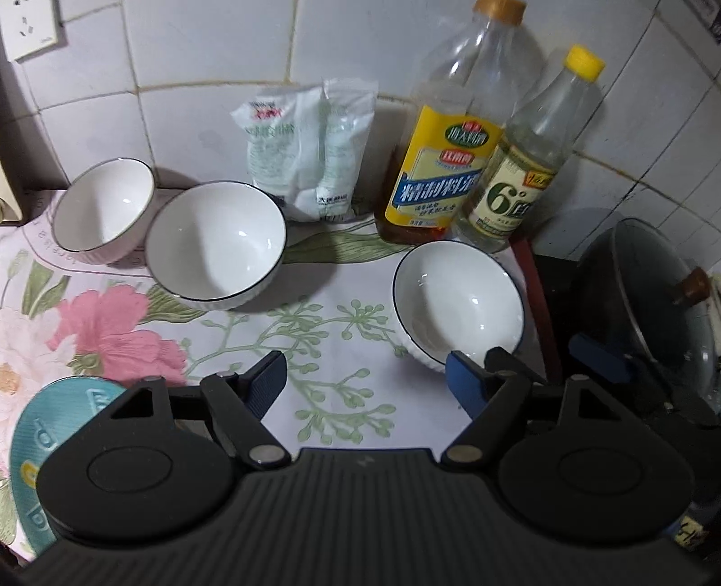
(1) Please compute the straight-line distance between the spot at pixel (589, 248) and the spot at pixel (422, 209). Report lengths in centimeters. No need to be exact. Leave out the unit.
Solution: 22
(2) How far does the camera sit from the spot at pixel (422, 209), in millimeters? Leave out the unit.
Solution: 307
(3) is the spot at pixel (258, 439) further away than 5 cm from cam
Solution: yes
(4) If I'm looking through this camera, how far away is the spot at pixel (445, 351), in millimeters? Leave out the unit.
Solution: 296
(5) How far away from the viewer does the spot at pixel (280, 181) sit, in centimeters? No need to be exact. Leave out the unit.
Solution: 28
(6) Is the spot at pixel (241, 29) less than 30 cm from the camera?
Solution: yes
